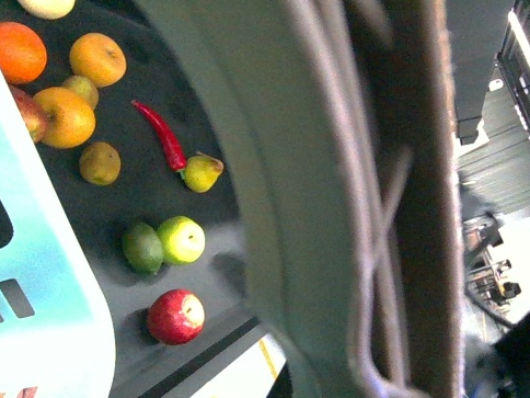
In a list sorted by decreasing x-coordinate, would an object exactly at the image centre come after or before the green fruit at (142, 248)?
before

Would a gripper entering from the right border of the photo reach the red apple at (176, 314) sooner than one entering from the left border?
no

